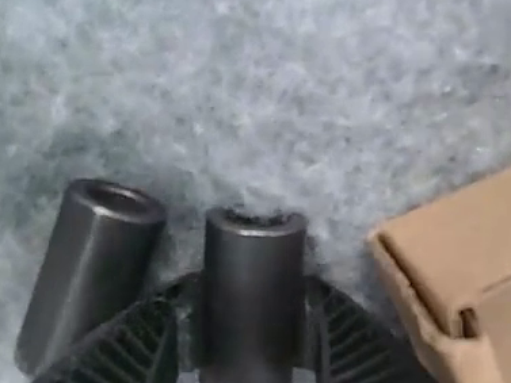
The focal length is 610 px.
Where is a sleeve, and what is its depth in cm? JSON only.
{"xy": [251, 267], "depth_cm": 11.1}
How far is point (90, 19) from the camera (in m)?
0.104
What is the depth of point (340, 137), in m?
0.110
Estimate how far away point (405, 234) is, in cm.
11.0
